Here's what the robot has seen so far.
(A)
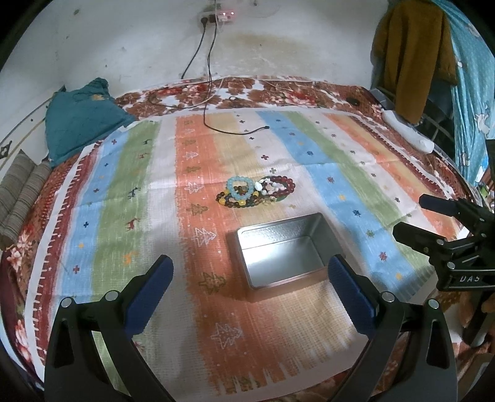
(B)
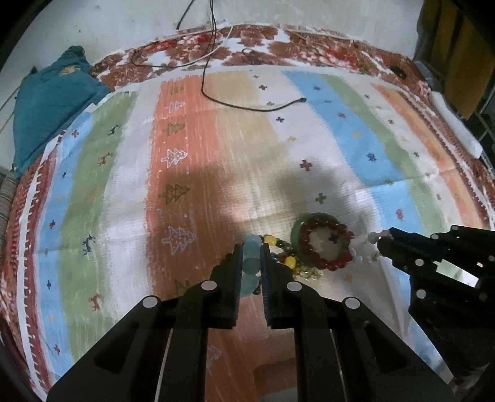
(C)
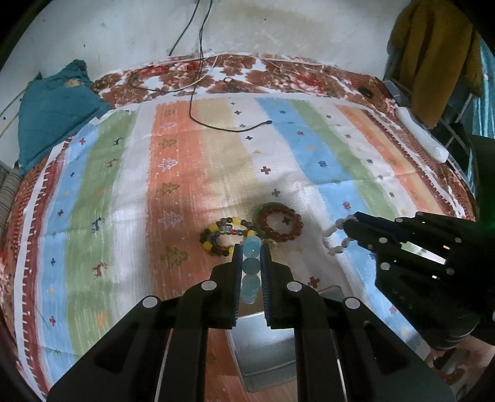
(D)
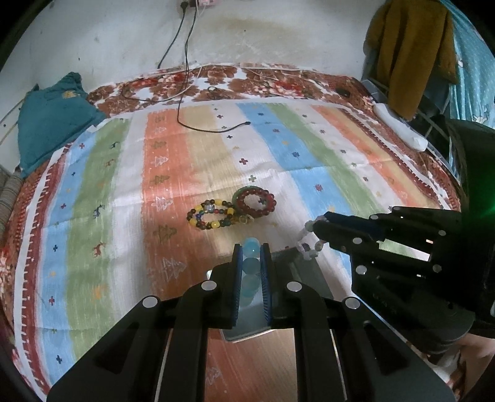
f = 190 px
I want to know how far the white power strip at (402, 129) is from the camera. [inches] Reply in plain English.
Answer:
From the viewpoint of this photo, the white power strip at (402, 129) is 28.4 in away.
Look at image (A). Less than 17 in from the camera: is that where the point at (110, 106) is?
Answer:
nope
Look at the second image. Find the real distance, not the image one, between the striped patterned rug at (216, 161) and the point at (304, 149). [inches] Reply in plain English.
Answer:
As the crow flies, the striped patterned rug at (216, 161) to the point at (304, 149) is 5.4 in.
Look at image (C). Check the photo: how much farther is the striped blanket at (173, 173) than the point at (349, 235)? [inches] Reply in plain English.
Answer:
The front-to-back separation from the point at (349, 235) back to the striped blanket at (173, 173) is 7.4 in.
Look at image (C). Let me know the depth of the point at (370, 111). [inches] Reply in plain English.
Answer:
The point at (370, 111) has a depth from the camera of 28.3 in.
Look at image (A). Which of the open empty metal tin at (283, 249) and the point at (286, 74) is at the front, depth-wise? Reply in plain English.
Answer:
Between the open empty metal tin at (283, 249) and the point at (286, 74), the lens is nearest to the open empty metal tin at (283, 249).
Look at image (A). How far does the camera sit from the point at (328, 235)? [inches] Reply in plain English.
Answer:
The point at (328, 235) lies at roughly 10.9 in from the camera.
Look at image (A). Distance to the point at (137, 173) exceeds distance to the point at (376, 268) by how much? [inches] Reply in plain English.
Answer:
From the viewpoint, the point at (137, 173) is farther than the point at (376, 268) by approximately 5.0 in.
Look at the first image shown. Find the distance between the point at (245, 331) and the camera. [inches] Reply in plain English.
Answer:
The point at (245, 331) appears at a camera distance of 8.6 in.
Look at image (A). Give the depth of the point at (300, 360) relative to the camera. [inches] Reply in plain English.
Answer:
In camera coordinates, the point at (300, 360) has a depth of 7.2 in.
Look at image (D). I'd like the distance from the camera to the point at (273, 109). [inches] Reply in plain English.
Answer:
The point at (273, 109) has a depth from the camera of 25.2 in.
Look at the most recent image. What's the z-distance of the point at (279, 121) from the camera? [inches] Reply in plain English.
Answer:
From the lens, the point at (279, 121) is about 22.9 in away.
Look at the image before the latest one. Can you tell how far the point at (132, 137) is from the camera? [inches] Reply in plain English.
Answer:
The point at (132, 137) lies at roughly 15.3 in from the camera.
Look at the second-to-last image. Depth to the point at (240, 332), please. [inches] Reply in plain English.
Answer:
By my estimate, the point at (240, 332) is 8.1 in from the camera.
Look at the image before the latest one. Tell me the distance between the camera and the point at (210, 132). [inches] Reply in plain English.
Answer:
The point at (210, 132) lies at roughly 16.8 in from the camera.
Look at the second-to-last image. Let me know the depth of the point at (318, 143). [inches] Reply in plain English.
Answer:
Relative to the camera, the point at (318, 143) sits at a depth of 18.1 in.
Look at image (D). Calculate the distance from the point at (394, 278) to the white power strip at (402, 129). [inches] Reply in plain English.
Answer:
In the real scene, the point at (394, 278) and the white power strip at (402, 129) are separated by 42.4 in, point to point.
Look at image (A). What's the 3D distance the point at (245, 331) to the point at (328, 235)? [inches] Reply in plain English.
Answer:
The 3D distance between the point at (245, 331) and the point at (328, 235) comes to 7.4 in.
